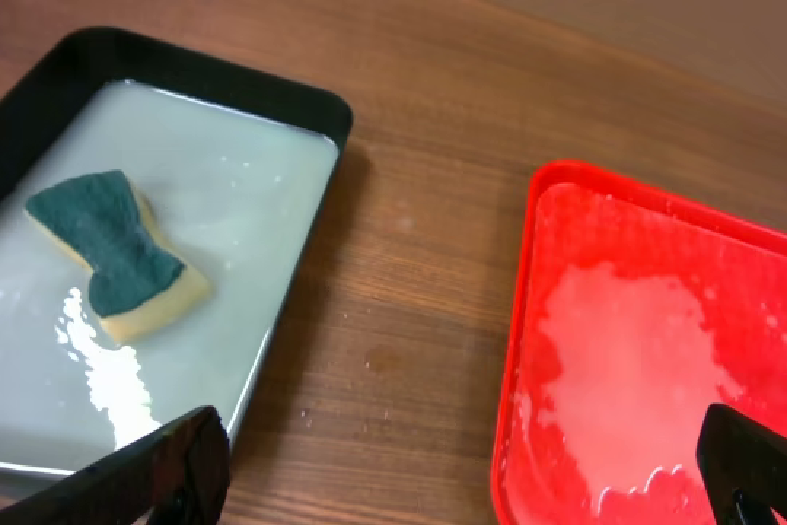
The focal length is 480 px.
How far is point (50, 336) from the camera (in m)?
0.247
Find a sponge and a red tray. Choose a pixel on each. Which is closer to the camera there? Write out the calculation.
Sponge: pixel (92, 212), depth: about 25.5 cm
Red tray: pixel (688, 311), depth: about 37.1 cm
Compare the depths: 25.5 < 37.1
Answer: sponge
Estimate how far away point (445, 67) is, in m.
0.440
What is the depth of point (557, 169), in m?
0.392
